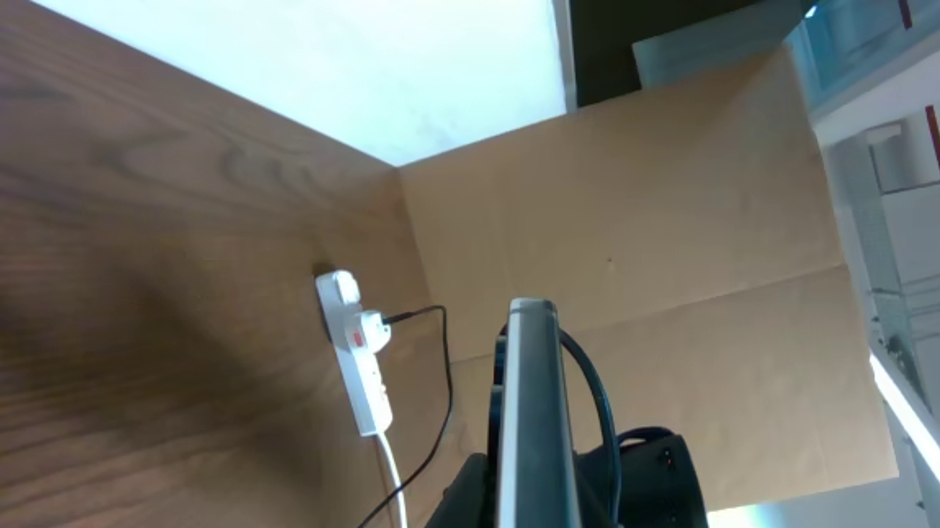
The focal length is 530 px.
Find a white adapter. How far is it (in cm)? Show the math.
Position in the image: (358, 332)
Opposite edges: (340, 270), (388, 423)
Apparent span = √((388 - 340)² + (423 - 270)²) = 160 px
Actual span ≈ 20.4 cm
Distance from the camera = focal length · actual span / apparent span = 530 · 20.4 / 160 = 67.6 cm
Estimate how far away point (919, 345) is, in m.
2.662
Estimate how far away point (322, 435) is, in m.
0.573
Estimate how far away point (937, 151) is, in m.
2.555
